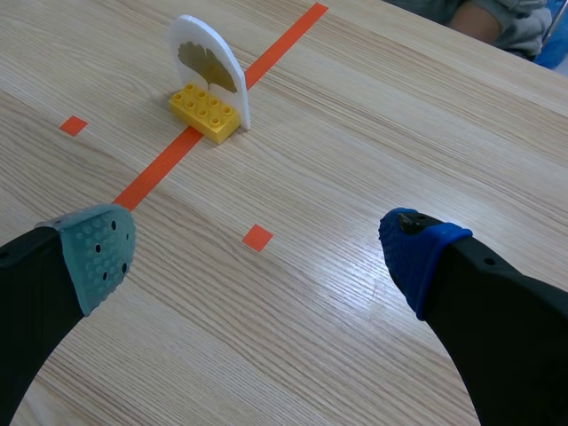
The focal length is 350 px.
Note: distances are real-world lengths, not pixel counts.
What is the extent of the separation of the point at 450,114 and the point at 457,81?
0.060 meters

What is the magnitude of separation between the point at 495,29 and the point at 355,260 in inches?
19.12

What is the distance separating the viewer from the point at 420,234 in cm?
9.7

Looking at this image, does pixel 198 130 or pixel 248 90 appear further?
pixel 248 90

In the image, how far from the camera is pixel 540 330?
0.207 ft

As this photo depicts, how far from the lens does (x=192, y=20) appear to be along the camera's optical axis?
0.889ft

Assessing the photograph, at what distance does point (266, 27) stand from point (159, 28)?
0.131m

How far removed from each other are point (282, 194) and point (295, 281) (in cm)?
8.3

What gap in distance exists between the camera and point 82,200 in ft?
1.001

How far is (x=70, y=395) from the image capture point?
237 mm

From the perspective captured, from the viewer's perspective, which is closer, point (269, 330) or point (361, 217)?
point (269, 330)

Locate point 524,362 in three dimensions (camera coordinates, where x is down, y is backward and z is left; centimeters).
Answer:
(3.0, -6.7, -4.6)

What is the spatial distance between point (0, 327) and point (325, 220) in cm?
26.4

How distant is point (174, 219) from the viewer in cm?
30.4

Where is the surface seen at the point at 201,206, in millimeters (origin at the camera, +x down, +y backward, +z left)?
(-4, -312, 78)

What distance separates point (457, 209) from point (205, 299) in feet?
0.809

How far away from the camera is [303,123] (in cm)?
36.7

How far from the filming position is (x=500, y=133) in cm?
38.3

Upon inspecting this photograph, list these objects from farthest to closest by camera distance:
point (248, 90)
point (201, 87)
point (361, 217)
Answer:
point (248, 90)
point (201, 87)
point (361, 217)

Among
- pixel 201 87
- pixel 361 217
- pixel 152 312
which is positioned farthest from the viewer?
pixel 201 87

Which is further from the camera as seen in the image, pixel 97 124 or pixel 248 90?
pixel 248 90

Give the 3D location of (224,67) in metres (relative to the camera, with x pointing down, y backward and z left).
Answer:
(-0.121, -0.292, 0.054)

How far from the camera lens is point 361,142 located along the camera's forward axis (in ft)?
1.186
